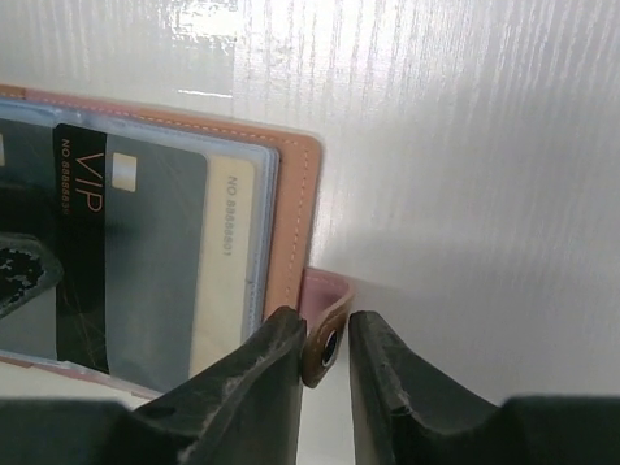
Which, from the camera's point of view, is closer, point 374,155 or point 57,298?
point 374,155

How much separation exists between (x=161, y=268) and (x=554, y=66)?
0.441 feet

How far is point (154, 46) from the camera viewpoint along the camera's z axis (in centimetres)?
16.0

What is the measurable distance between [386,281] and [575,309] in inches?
2.41

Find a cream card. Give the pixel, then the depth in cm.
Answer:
(228,263), 16.6 cm

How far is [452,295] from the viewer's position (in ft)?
0.530

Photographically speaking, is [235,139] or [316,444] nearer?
[235,139]

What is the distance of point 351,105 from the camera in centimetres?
15.3

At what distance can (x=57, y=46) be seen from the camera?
166 mm

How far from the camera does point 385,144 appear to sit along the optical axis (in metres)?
0.154

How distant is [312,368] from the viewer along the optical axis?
130 mm

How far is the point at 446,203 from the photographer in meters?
0.155

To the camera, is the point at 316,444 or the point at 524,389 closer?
the point at 524,389

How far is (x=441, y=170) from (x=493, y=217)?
22mm

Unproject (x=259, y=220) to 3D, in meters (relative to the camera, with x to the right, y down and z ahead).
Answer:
(-0.015, -0.004, 0.162)

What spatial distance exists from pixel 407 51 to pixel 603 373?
12.2 centimetres

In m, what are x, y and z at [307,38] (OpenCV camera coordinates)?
(0.000, -0.057, 0.151)

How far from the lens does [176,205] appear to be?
16.2cm
